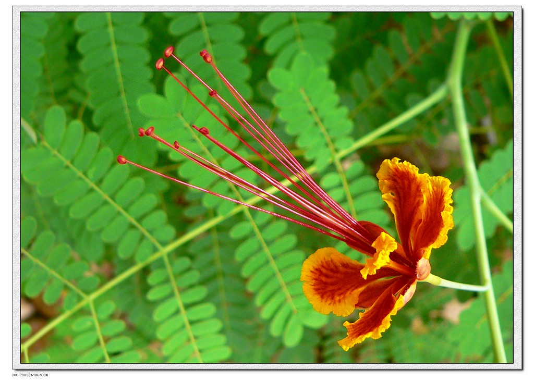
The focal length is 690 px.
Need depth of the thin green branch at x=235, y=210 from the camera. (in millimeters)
202
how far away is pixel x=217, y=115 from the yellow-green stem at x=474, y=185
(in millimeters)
78
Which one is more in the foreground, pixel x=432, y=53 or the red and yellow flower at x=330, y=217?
red and yellow flower at x=330, y=217
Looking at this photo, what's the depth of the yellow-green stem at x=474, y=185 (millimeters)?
204
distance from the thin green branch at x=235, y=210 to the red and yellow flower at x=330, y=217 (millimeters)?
38
